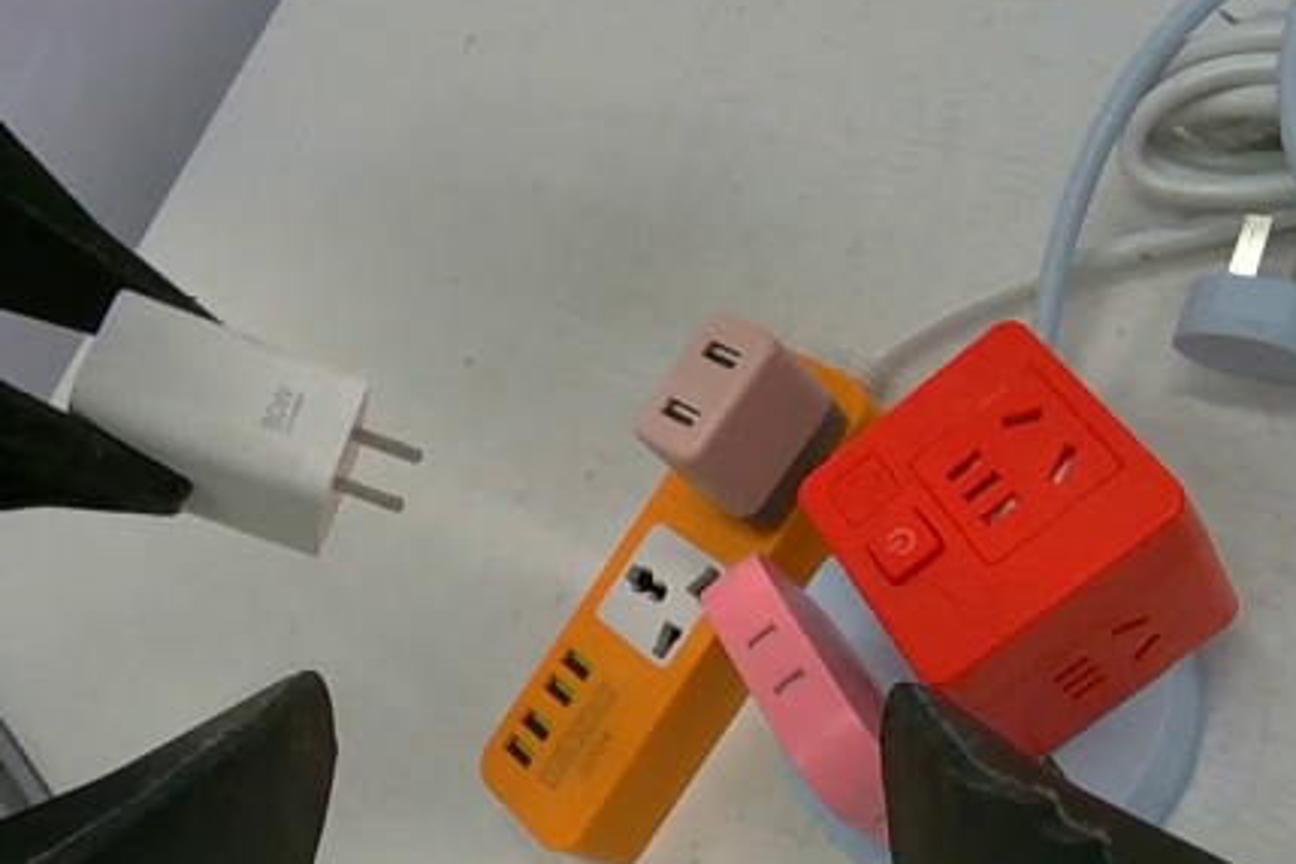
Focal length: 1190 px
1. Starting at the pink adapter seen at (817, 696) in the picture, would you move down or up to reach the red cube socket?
up
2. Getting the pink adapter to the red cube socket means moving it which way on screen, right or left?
right
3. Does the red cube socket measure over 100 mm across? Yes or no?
No
